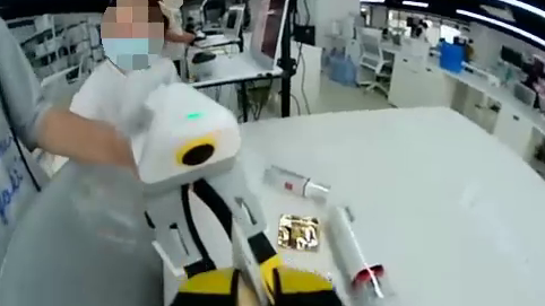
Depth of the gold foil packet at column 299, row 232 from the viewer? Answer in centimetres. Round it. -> Around 34 cm.
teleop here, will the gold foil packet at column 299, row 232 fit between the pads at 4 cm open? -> Nope.
